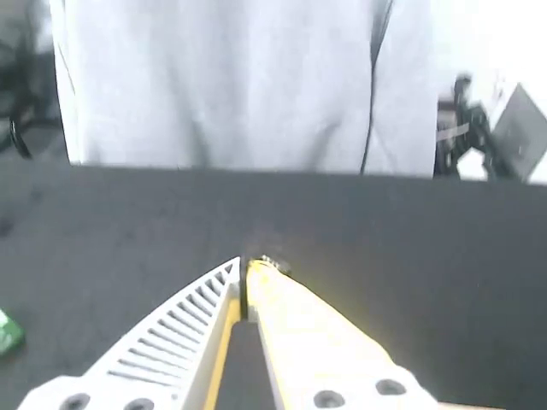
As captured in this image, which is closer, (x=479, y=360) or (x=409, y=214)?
(x=479, y=360)

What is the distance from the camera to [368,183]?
44.3cm

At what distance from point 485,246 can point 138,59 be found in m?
0.49

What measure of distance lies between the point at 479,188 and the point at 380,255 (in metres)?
0.15

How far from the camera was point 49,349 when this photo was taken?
32.8 centimetres

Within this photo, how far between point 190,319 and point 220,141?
1.821 feet

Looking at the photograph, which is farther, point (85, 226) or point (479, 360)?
point (85, 226)

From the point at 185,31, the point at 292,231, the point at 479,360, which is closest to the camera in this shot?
the point at 479,360

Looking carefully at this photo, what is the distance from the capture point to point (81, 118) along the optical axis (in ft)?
1.93

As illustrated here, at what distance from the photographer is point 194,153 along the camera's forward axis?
648 millimetres

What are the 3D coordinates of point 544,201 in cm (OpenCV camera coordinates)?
(29.8, 0.1, 41.3)

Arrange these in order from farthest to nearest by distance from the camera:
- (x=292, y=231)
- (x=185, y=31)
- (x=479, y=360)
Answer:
1. (x=185, y=31)
2. (x=292, y=231)
3. (x=479, y=360)

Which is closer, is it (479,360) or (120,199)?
(479,360)

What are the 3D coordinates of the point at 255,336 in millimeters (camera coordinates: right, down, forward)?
(-8, 114, 326)

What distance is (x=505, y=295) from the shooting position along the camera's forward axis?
1.126 feet

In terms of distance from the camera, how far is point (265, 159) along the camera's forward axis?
652mm

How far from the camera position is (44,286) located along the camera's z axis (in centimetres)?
36.8

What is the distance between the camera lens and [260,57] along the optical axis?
56.5 cm

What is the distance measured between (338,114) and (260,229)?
298mm

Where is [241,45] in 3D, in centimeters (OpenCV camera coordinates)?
(-3.3, -22.0, 55.6)

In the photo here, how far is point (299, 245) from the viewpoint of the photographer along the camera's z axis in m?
0.39

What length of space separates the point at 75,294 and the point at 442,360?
0.32 m

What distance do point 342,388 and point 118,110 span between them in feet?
1.93
